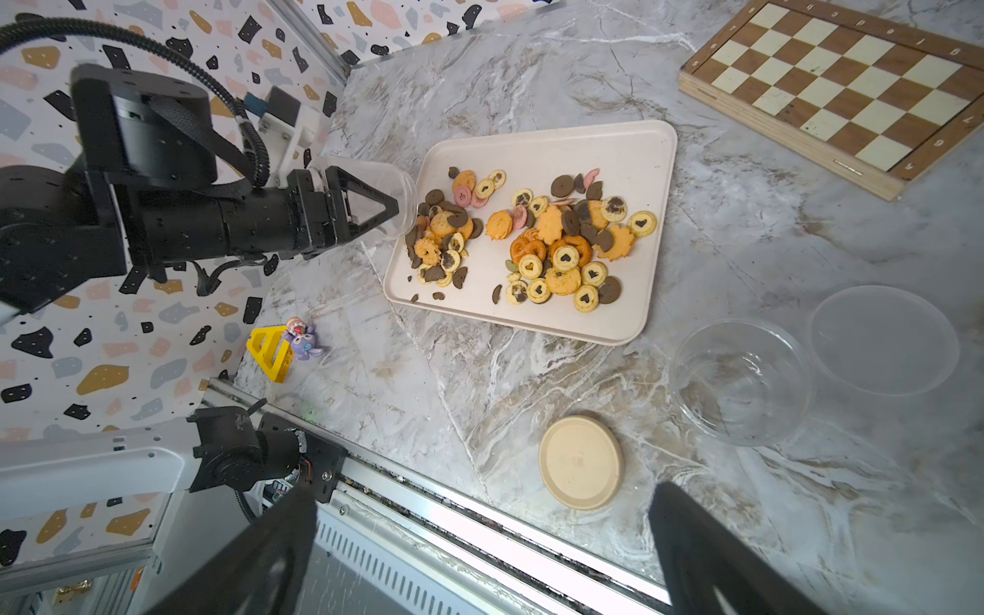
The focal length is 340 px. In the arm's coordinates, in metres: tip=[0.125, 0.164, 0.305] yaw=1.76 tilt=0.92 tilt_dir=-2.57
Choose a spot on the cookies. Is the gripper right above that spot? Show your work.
Cookies: at (565, 240)
Going straight down, the gripper lands at: (617, 465)
Gap right in the image ~ -0.030 m
Gap up in the image ~ 0.235 m
Image right, in the arm's axes = (cos(yaw), sin(yaw)) = (cos(1.76), sin(1.76)) = (-0.188, 0.982)
Image up, in the arm's axes = (-sin(yaw), cos(yaw)) = (-0.982, -0.188)
Move = gap right * image right + gap up * image up = -0.030 * (-0.188, 0.982) + 0.235 * (-0.982, -0.188) = (-0.225, -0.074) m
New position = tip + move = (0.125, 0.164) + (-0.225, -0.074) = (-0.100, 0.090) m
Length of the move = sqrt((-0.225)**2 + (-0.074)**2) = 0.237 m
Lined up (within 0.02 m)? 0.237 >= 0.02, so no
